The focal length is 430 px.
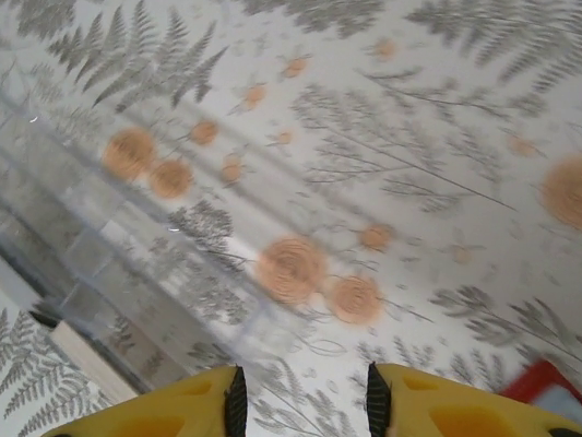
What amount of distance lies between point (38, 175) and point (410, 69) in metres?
0.28

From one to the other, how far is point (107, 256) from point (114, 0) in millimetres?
221

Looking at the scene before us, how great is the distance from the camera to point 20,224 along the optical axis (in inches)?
12.03

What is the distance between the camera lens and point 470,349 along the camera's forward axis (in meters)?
0.22

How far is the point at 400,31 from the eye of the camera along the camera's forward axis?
0.29 meters

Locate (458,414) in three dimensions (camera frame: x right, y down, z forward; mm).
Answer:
(28, 33, 70)

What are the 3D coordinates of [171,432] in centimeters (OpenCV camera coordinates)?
(-2.0, 3.5, 7.0)

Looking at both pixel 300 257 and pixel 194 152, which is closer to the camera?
pixel 300 257

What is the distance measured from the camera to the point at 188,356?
25.1 cm

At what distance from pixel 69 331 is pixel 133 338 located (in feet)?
0.18

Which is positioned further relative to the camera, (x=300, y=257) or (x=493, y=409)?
(x=300, y=257)

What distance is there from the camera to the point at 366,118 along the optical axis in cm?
27.6

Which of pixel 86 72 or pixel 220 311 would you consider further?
pixel 86 72

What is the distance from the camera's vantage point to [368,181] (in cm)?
26.2

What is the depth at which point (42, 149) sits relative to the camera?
323 mm

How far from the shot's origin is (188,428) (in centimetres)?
6.6

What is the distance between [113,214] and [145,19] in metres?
0.17

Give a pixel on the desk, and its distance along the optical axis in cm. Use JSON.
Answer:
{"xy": [463, 146], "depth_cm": 25.7}
